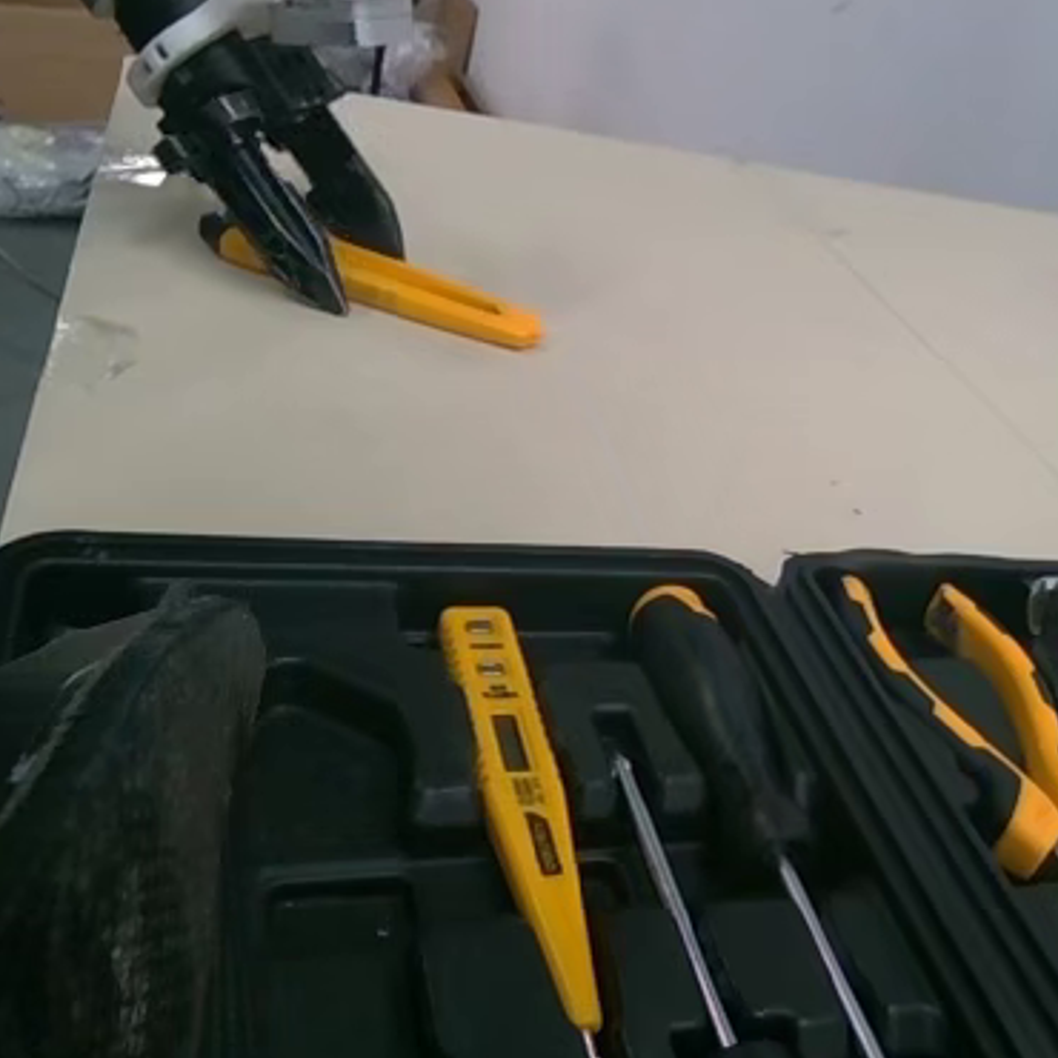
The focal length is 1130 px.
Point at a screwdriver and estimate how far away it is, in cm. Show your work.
Position in the image: (518, 782)
Endpoints: (504, 870), (573, 853)
Span in the image = √((573 - 504)² + (870 - 853)²) = 71 px
Actual span ≈ 1.4 cm
Distance from the camera = focal length · actual span / span in the image = 1130 · 1.4 / 71 = 22.3 cm
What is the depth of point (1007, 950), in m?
0.219
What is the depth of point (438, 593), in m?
0.280
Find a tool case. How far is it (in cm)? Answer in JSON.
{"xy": [175, 919], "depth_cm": 7.5}
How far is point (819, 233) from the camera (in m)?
0.664
